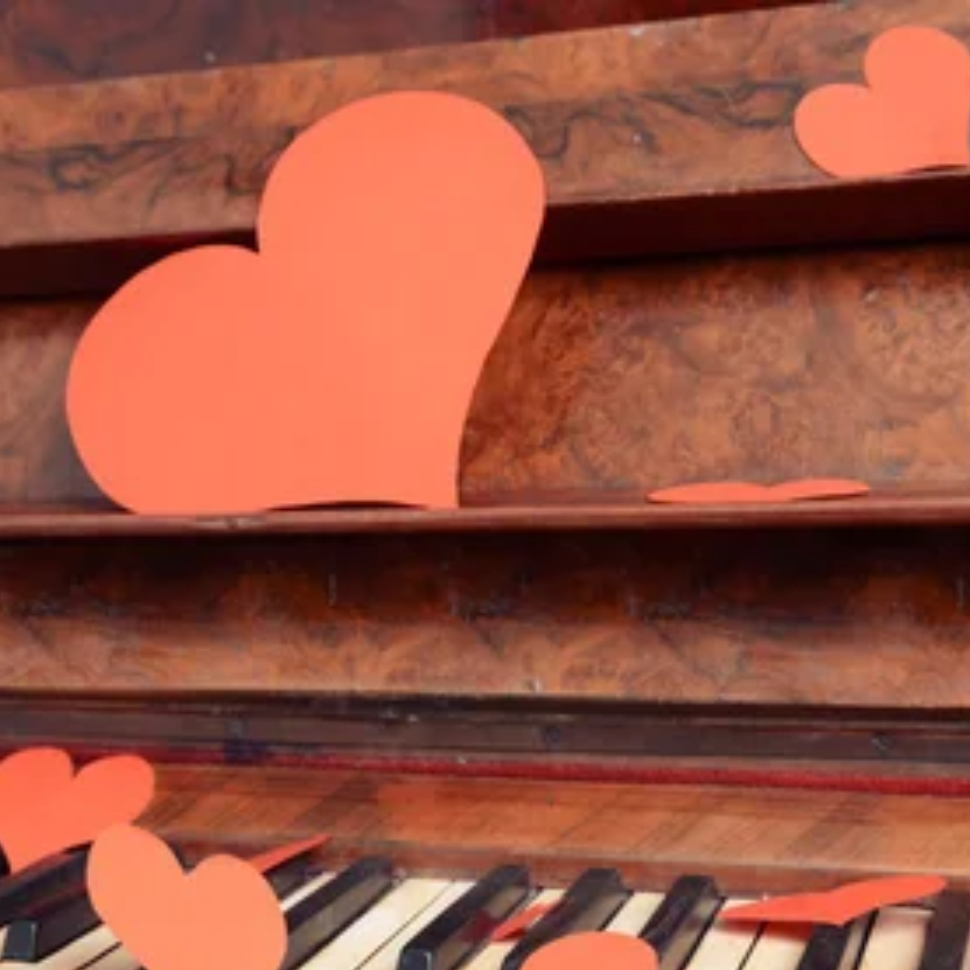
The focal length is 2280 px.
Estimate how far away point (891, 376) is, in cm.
68.7
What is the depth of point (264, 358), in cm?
70.5
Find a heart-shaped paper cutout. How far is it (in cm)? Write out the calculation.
Location: (320, 323)
Edge pixels: (113, 499), (527, 148)
Apparent size = sqrt((527 - 113)**2 + (499 - 148)**2) = 543 px
Real size ~ 16.7 cm
Distance = focal length * real size / apparent size = 2280 * 16.7 / 543 = 70.1 cm
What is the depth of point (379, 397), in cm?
69.7
